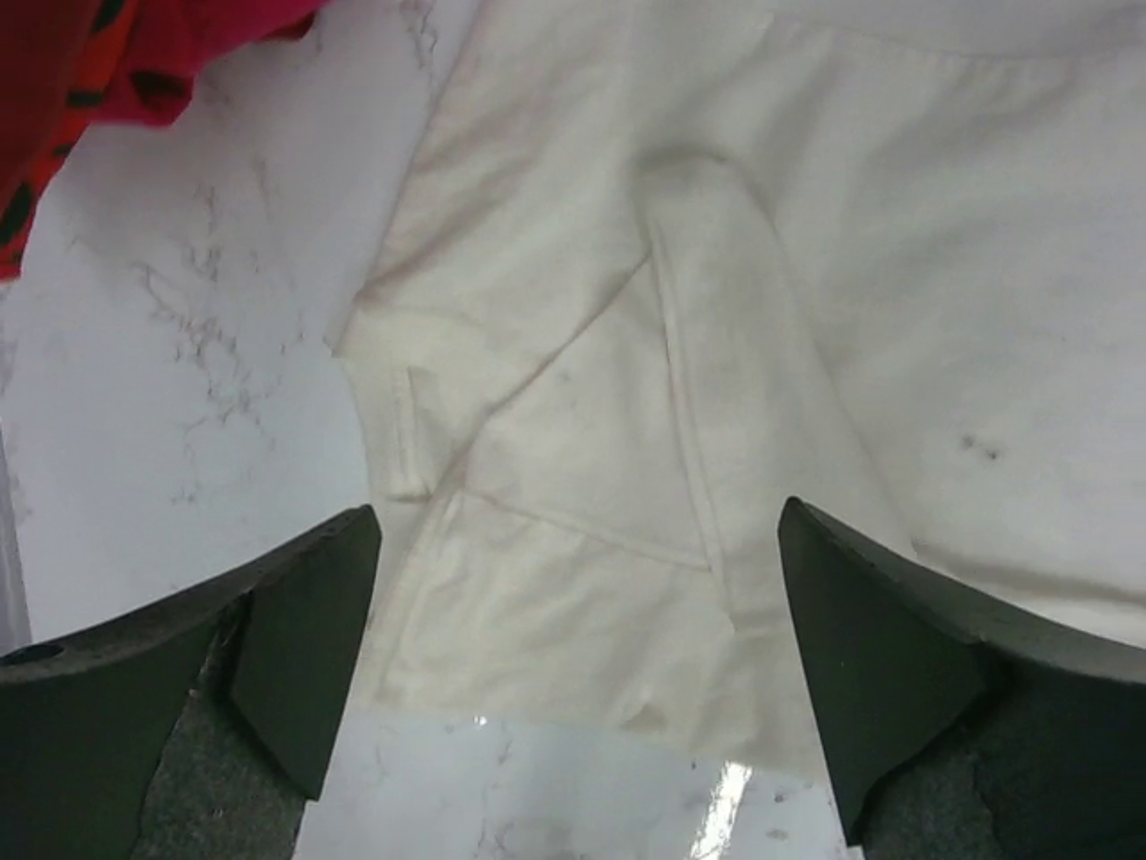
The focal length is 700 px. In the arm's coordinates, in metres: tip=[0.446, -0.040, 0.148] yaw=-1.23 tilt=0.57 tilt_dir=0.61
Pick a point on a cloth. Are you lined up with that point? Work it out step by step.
Cloth: at (726, 260)
Where the gripper would land: (636, 369)
Gap right in the picture ~ 0.032 m
Gap up in the picture ~ 0.043 m
Picture right, in the arm's axes = (cos(yaw), sin(yaw)) = (cos(-1.23), sin(-1.23)) = (0.334, -0.942)
Picture up, in the arm's axes = (-sin(yaw), cos(yaw)) = (0.942, 0.334)
Move = gap right * picture right + gap up * picture up = 0.032 * (0.334, -0.942) + 0.043 * (0.942, 0.334) = (0.051, -0.016) m
New position = tip + move = (0.446, -0.040) + (0.051, -0.016) = (0.497, -0.056) m
Length of the move = sqrt(0.051**2 + (-0.016)**2) = 0.053 m
Lined up (within 0.02 m)? 0.053 >= 0.02, so no
